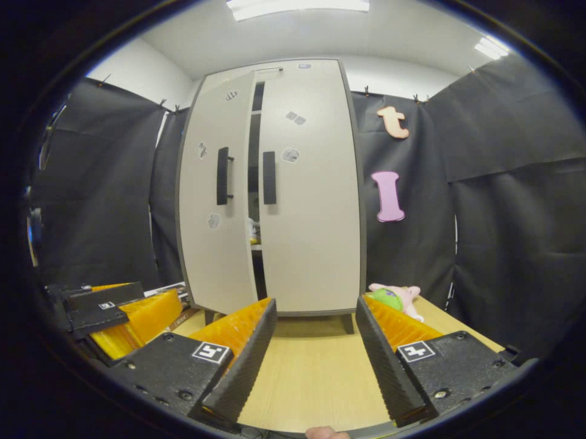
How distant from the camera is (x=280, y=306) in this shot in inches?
18.01

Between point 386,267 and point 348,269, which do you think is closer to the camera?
point 348,269

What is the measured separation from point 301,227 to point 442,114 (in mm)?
1250

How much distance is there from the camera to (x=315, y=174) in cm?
45.3

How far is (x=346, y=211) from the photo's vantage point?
0.460 meters

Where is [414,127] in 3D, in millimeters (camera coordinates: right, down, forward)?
(753, -678, 934)

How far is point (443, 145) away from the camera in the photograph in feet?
2.812

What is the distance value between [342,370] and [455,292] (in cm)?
104.5

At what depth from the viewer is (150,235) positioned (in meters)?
0.754

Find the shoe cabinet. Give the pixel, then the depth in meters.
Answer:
(310, 183), 0.453 meters

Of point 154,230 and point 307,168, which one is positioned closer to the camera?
point 307,168

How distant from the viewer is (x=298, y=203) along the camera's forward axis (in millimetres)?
453

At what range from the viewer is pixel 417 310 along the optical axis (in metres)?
0.554

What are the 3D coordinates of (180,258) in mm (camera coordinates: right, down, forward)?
(-322, 121, 481)

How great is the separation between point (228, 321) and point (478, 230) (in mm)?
1160

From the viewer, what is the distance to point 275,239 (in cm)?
45.3

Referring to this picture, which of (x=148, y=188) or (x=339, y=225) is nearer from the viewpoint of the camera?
(x=339, y=225)

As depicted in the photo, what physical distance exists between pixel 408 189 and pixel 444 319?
776 millimetres
